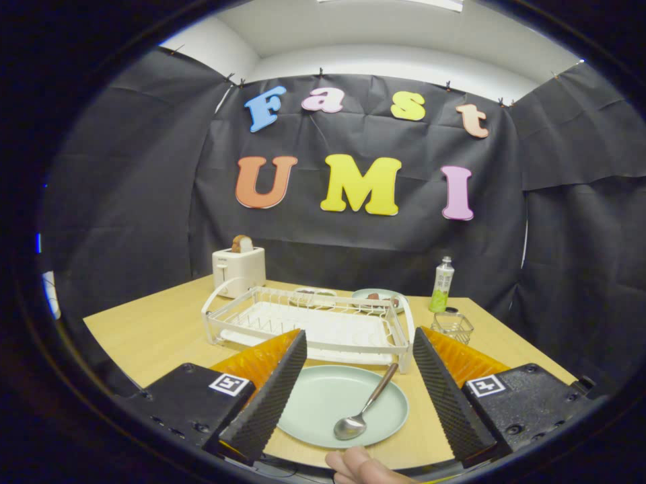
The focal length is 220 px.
> Between the white dish rack at 303,323 and the white toaster at 238,269, how far is it?
about 27.1 centimetres
> Is the pale green plate at 324,403 in front of the green bottle at 442,286, as seen from the camera? Yes or no?
yes
> Looking at this photo, is pixel 270,110 farther from the camera than the white toaster at 238,269? Yes or no?
yes
